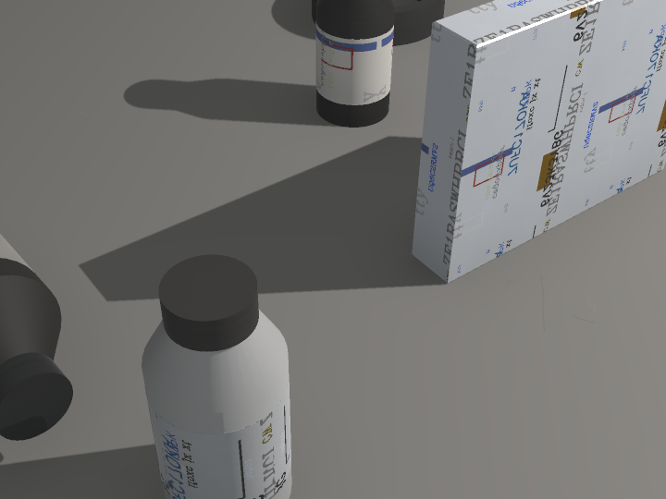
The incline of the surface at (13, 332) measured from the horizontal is 39°.
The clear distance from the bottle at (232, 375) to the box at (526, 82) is 12.2 cm.
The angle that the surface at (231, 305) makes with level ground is 0°.
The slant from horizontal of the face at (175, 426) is 89°.
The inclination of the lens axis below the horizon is 40°.
